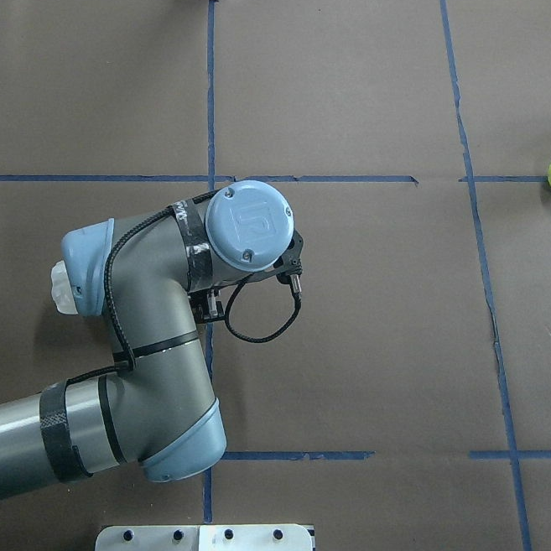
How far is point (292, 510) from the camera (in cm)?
73.5
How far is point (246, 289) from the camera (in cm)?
83.5
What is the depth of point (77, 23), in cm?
99.9
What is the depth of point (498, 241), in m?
0.863
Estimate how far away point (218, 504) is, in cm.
73.5
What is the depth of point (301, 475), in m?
0.749
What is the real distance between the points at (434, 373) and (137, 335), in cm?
48.9
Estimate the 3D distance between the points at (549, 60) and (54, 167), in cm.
82.9
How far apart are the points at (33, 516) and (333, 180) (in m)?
0.618
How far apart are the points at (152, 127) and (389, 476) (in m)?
0.611
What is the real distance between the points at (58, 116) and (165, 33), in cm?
23.4
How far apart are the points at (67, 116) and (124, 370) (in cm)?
57.4
